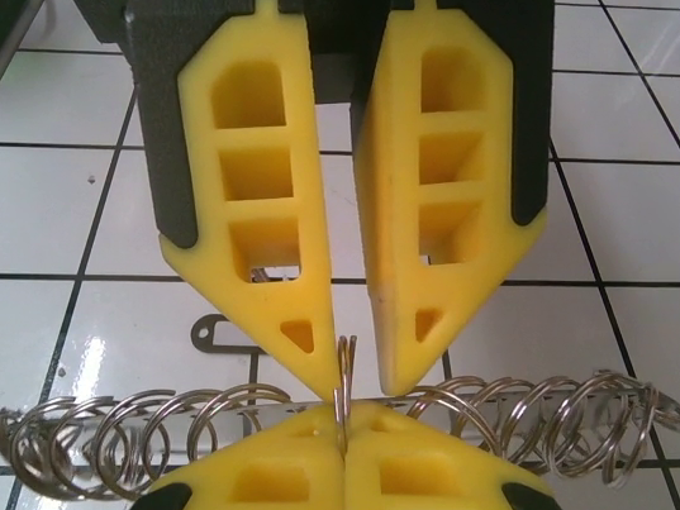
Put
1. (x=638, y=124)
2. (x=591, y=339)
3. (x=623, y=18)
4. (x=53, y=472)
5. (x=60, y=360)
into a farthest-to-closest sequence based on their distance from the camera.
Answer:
(x=623, y=18) → (x=638, y=124) → (x=591, y=339) → (x=60, y=360) → (x=53, y=472)

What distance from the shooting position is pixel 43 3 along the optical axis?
409 millimetres

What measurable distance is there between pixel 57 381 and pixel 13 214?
115 mm

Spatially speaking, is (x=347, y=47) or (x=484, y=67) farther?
(x=347, y=47)

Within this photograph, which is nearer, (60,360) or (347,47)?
(347,47)

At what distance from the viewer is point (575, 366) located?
0.269 m

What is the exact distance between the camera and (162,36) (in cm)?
7.4

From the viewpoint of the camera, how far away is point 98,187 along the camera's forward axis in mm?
310

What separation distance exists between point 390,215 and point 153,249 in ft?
0.772

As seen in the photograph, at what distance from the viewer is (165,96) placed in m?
0.075

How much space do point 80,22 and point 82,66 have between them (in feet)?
0.194

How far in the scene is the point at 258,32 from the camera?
0.246 ft

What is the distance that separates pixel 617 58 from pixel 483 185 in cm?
43.0

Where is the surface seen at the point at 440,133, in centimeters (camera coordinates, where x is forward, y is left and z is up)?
(8.0, -1.6, 1.9)

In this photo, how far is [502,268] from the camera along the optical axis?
8.6 centimetres

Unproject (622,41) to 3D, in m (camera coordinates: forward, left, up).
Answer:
(0.440, -0.250, 0.190)

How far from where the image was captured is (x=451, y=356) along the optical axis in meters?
0.267
